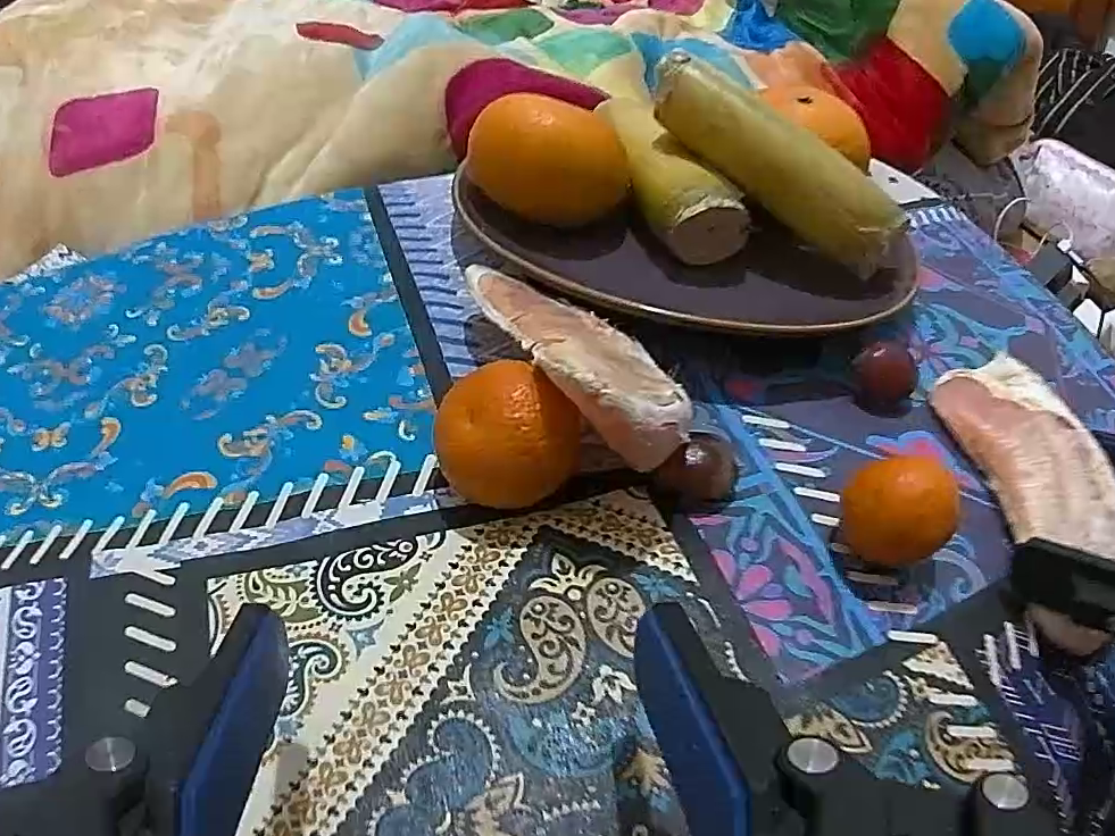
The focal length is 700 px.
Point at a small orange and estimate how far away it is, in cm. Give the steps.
Position in the image: (508, 432)
Edges: (455, 382), (554, 491)
Span in pixels = sqrt((554 - 455)**2 + (491 - 382)**2) = 147 px
Actual span ~ 3.6 cm
Depth = focal length * actual span / span in pixels = 700 * 3.6 / 147 = 17.1 cm
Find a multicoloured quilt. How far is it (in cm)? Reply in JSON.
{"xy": [110, 114], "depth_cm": 44.9}
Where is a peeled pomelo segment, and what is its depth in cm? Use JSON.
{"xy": [634, 407], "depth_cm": 14.8}
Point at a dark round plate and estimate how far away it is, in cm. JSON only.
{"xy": [780, 289], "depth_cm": 23.9}
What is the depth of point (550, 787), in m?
0.128
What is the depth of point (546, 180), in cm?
23.8
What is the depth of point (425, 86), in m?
0.439
